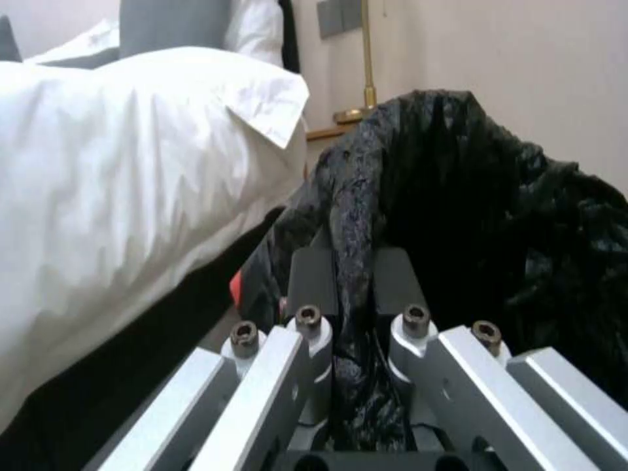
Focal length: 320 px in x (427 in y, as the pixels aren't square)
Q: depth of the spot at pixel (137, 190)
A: 0.405 m
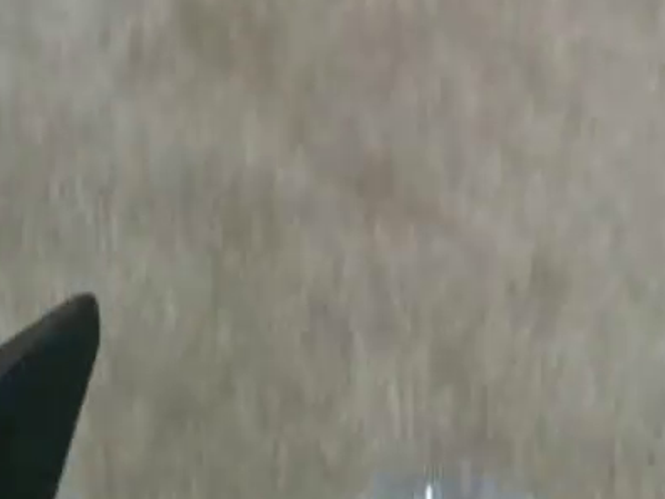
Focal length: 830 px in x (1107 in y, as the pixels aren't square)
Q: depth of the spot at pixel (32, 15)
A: 0.278 m
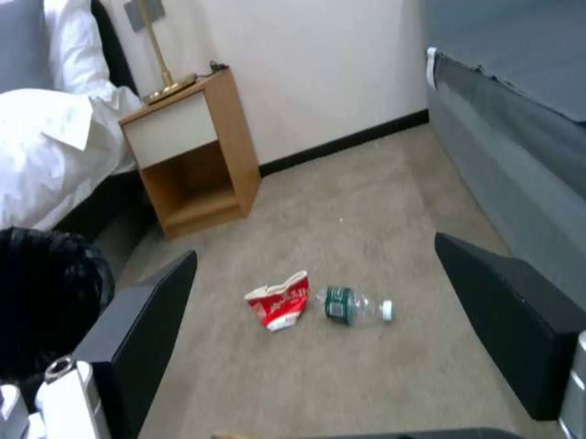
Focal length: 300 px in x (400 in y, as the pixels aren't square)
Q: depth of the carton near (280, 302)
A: 0.767 m
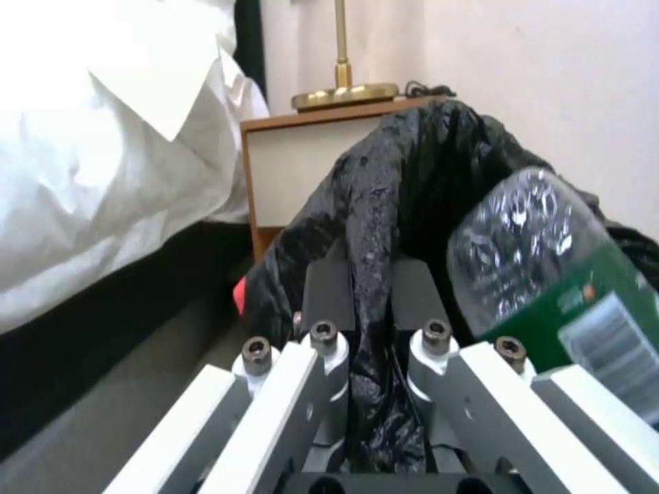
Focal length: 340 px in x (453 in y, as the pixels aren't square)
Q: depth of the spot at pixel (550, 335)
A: 0.125 m
